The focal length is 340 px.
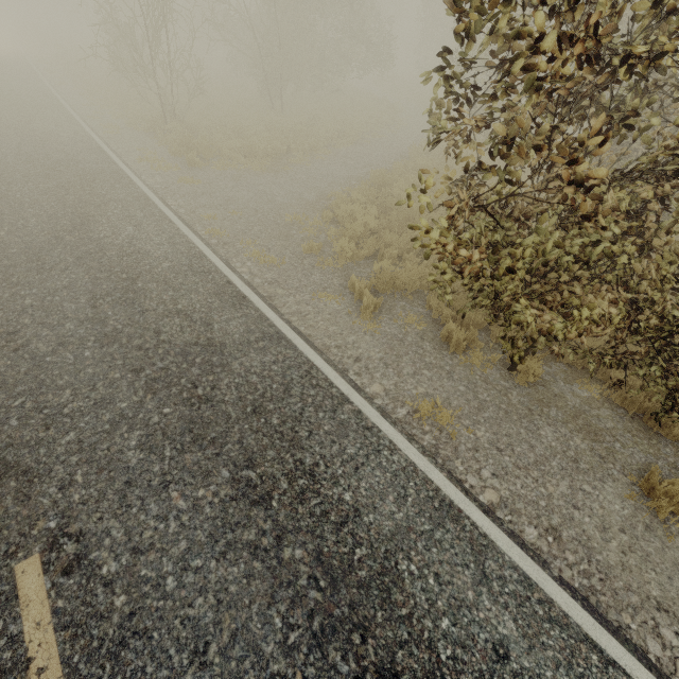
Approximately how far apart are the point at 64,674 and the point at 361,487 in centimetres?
273

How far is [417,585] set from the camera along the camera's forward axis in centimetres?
316

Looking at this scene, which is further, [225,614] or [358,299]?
[358,299]

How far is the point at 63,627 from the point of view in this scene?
106 inches

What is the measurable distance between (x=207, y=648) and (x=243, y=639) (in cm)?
27

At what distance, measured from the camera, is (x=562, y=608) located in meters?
3.17

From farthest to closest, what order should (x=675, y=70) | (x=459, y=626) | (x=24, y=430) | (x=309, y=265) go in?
(x=309, y=265) → (x=24, y=430) → (x=459, y=626) → (x=675, y=70)

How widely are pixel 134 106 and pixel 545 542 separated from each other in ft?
69.8

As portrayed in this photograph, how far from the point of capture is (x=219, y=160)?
40.8 ft

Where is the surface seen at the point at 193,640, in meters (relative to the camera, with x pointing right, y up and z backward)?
(-1.16, -2.40, -2.71)

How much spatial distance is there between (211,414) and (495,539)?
3522mm

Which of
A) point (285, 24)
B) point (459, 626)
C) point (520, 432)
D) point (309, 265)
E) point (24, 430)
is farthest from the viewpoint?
point (285, 24)

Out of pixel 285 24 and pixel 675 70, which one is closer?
pixel 675 70

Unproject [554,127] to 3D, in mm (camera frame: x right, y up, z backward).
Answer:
(1739, 1713, -2748)

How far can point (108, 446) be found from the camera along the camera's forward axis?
382 cm

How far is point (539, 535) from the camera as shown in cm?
377

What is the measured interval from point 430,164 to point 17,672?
15.4 meters

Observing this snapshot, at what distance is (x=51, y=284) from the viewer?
5836 mm

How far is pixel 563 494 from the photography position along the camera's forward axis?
4156 mm

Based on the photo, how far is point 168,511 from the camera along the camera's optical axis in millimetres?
3377

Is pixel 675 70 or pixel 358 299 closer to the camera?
pixel 675 70

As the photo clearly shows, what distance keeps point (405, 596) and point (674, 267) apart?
413 centimetres
